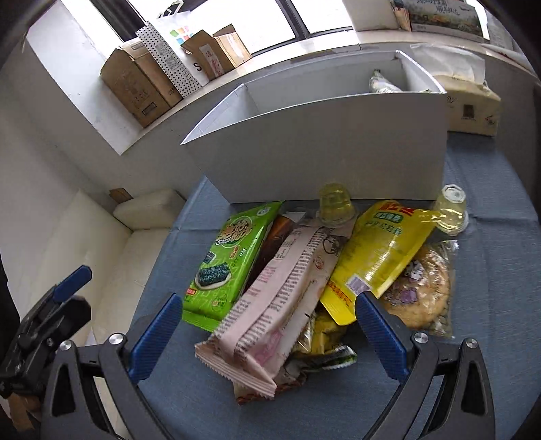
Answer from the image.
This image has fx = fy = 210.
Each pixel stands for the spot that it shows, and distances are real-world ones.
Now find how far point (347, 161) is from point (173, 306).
18.3 cm.

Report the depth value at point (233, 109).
32.2 cm.

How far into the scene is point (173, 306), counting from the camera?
9.4 cm.

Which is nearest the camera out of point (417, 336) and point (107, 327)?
Point (417, 336).

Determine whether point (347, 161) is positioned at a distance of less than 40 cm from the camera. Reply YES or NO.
YES.

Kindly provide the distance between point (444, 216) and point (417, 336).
15.2 cm.

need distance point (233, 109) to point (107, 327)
106.3 cm.

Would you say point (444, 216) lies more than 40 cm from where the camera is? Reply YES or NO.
NO.

